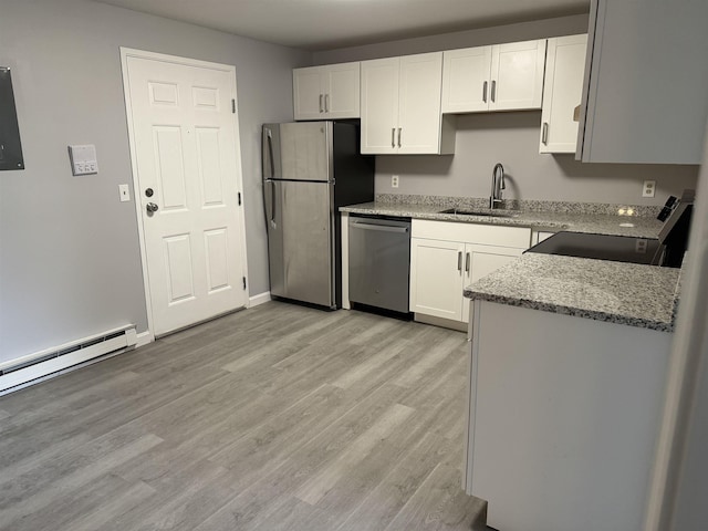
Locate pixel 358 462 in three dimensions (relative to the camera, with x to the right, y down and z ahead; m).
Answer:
(0.02, 0.88, 2.21)

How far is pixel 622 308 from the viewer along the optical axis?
1.46 m

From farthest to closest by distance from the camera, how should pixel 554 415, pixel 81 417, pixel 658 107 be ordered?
1. pixel 81 417
2. pixel 554 415
3. pixel 658 107

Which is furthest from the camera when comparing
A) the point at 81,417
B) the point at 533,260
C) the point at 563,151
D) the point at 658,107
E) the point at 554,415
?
the point at 563,151

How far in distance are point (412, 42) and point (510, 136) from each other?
1174 mm

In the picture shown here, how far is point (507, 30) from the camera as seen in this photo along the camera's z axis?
3.72m

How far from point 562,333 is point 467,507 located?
34.0 inches

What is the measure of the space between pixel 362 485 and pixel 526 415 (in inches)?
31.6

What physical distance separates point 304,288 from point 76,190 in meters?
1.94

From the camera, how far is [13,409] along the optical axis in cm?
269

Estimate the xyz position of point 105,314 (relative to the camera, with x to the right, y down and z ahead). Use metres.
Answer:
(-1.68, 0.33, 3.34)

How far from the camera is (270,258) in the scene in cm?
453

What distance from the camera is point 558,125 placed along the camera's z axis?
133 inches

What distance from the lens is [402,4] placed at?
315cm

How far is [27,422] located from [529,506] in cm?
246

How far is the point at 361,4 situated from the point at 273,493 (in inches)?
112

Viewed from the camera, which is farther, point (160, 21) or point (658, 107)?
point (160, 21)

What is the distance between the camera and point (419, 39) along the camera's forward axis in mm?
4117

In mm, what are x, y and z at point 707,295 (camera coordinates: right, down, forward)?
(237, 20, 331)

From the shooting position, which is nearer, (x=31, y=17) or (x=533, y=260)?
(x=533, y=260)

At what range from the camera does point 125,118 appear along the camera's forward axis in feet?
10.8

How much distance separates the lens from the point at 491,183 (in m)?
3.99
